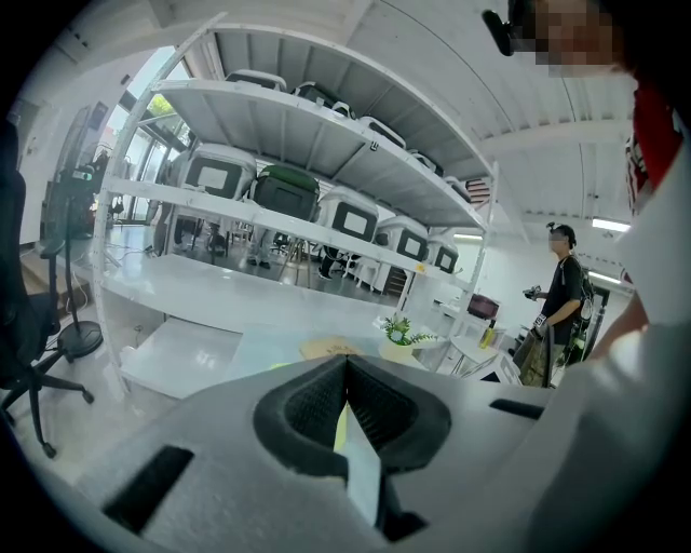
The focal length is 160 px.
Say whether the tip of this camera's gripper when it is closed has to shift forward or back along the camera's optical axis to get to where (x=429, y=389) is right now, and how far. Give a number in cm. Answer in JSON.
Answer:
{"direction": "back", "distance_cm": 4.8}

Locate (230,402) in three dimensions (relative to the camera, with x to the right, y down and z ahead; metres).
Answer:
(-0.048, 0.053, 0.049)

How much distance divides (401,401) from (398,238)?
866mm

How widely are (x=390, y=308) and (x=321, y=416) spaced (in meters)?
1.41

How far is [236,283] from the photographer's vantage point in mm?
817

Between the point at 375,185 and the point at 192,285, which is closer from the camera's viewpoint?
the point at 192,285

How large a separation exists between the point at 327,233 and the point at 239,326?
44.3cm

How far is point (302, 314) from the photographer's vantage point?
738 mm

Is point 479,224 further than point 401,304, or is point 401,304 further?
point 401,304

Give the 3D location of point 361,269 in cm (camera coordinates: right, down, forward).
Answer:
(42.3, -14.3, 410.5)

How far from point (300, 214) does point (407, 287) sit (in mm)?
1229

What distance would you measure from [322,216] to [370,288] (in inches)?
130.39

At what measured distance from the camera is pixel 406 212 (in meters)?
1.26

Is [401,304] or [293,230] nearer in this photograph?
[293,230]

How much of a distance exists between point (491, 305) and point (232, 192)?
7.065 ft

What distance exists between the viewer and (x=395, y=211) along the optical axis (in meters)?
1.27

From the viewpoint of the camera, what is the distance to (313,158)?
809 mm

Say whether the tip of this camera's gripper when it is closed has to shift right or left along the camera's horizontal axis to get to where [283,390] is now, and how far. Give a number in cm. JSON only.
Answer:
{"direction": "left", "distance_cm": 3.6}

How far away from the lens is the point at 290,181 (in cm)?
63.8

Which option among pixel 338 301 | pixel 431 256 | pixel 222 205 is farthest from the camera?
pixel 338 301

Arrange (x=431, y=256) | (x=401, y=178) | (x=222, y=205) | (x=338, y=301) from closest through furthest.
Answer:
1. (x=222, y=205)
2. (x=401, y=178)
3. (x=431, y=256)
4. (x=338, y=301)

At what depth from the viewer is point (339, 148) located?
0.66 m

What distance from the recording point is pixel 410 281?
151.6 cm

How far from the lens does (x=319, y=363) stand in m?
0.10

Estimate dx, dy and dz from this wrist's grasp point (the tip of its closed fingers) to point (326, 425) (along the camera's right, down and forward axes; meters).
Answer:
(-0.019, 0.037, -0.033)

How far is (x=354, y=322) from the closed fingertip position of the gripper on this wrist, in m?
0.76

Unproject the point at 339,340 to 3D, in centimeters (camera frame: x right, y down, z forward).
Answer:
(-1.6, 21.4, 50.8)
